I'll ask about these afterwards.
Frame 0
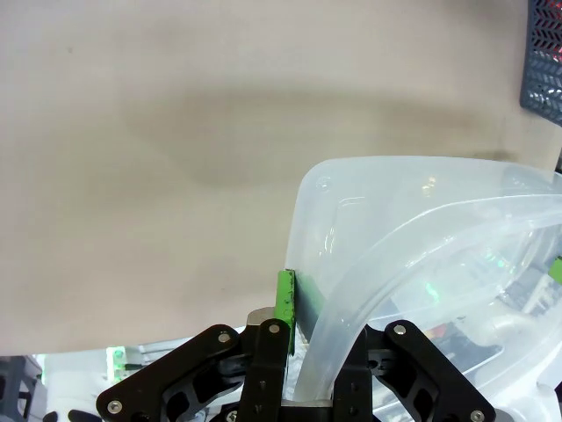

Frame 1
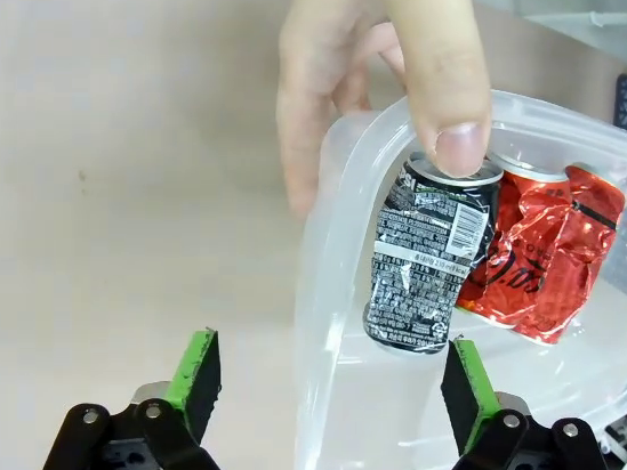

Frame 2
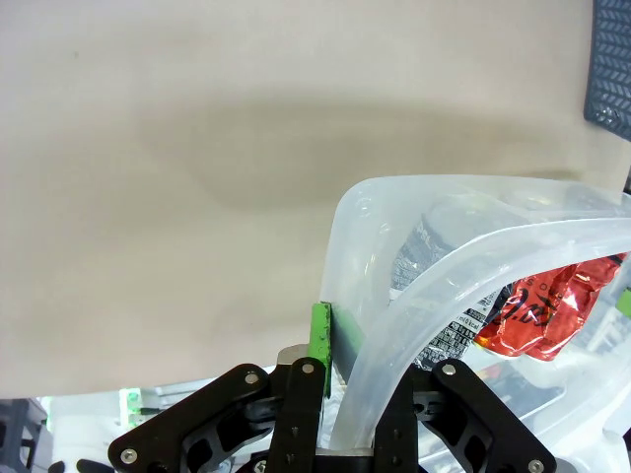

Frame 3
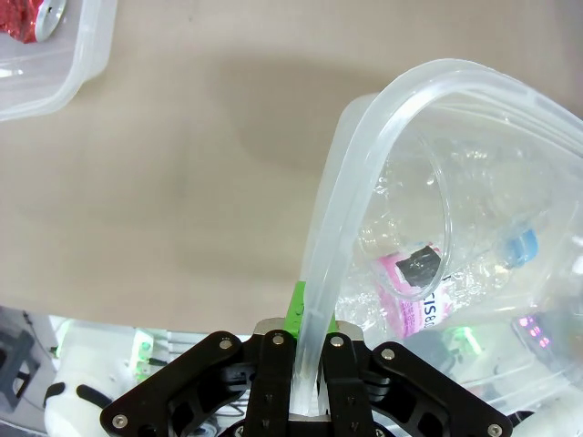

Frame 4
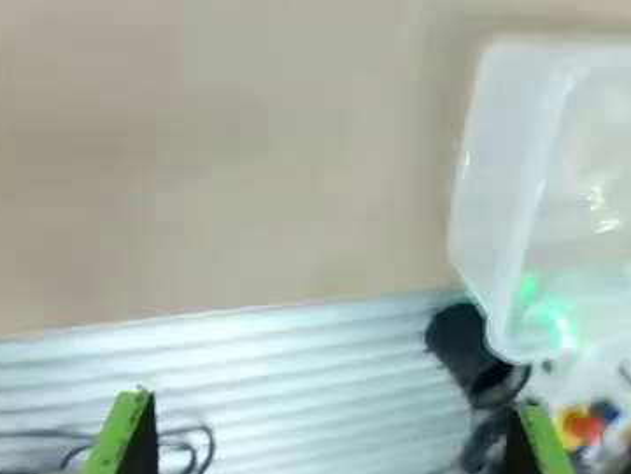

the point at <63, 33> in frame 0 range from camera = 17.5 centimetres
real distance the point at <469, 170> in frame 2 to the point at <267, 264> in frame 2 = 23.2 centimetres
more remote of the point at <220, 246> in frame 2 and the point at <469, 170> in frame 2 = the point at <469, 170> in frame 2
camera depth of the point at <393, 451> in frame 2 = 7.6 centimetres
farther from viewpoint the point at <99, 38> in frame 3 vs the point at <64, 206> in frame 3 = the point at <64, 206> in frame 3
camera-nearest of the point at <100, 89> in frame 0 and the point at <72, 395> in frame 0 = the point at <100, 89> in frame 0
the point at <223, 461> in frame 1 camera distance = 41.7 centimetres
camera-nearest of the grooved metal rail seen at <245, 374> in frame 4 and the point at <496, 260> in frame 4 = the point at <496, 260> in frame 4
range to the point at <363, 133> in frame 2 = 29.2 centimetres
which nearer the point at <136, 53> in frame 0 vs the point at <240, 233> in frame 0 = the point at <136, 53> in frame 0
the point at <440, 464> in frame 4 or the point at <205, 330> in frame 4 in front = the point at <205, 330> in frame 4
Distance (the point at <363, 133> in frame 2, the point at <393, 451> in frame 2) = 26.0 centimetres
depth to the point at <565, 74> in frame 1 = 37.2 centimetres
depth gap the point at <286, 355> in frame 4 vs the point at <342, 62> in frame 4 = 29.5 centimetres
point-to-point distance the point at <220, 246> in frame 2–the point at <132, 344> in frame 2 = 14.4 centimetres
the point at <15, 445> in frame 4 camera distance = 57.5 centimetres
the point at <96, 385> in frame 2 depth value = 32.5 centimetres
